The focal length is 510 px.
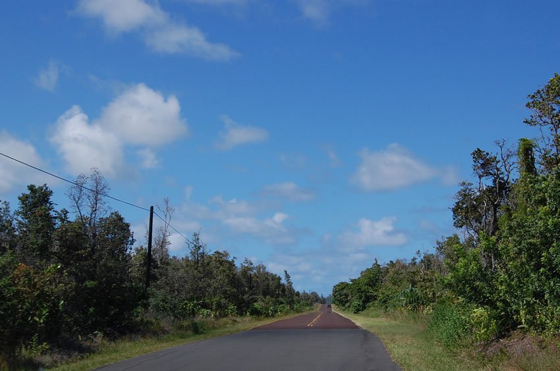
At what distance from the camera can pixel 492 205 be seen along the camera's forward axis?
28172 millimetres

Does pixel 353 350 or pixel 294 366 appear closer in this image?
pixel 294 366

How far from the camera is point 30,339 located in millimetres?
15531

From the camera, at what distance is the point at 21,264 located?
1591cm

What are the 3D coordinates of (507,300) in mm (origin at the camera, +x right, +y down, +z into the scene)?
(6128, 3095, 13680)

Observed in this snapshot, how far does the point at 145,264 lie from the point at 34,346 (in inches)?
1199

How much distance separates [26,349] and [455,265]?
527 inches

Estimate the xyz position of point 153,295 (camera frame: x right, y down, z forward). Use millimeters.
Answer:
(-7276, 6294, 29156)

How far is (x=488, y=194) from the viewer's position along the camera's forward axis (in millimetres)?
27953

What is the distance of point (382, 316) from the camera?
157 feet

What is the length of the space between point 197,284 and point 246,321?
6.66 m

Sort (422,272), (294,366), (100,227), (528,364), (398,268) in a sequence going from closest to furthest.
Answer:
(528,364) → (294,366) → (100,227) → (422,272) → (398,268)

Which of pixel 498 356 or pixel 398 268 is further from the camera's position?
pixel 398 268

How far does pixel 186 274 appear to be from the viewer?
39875 mm

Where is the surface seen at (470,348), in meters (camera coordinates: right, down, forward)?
(5.88, 5.05, 15.73)

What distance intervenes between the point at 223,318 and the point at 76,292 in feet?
69.9

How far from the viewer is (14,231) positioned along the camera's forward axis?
20.2m

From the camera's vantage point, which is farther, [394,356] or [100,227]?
[100,227]

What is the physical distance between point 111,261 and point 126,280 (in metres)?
1.58

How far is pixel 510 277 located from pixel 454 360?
2.94 meters

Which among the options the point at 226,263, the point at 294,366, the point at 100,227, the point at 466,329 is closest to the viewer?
the point at 294,366

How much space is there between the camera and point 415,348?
59.4 ft

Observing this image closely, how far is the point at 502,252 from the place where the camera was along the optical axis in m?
13.7
